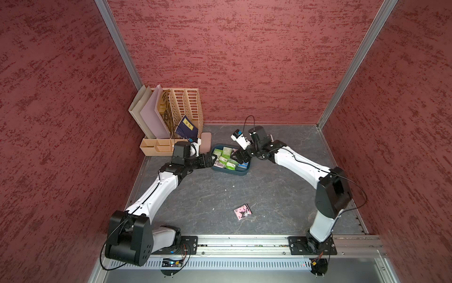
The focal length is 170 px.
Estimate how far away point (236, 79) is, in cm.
99.6
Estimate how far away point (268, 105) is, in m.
1.139
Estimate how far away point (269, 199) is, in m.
0.895
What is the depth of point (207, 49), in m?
0.863
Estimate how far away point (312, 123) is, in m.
1.266
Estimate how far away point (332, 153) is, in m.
1.142
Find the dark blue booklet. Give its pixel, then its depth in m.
(187, 128), 1.079 m
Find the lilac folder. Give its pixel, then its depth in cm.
(148, 114), 92.6 cm
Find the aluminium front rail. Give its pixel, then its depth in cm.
(362, 247), 76.5 cm
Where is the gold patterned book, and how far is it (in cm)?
(163, 109), 100.5 cm
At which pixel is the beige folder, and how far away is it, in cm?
(141, 97), 93.7 cm
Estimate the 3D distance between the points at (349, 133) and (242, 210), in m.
0.753
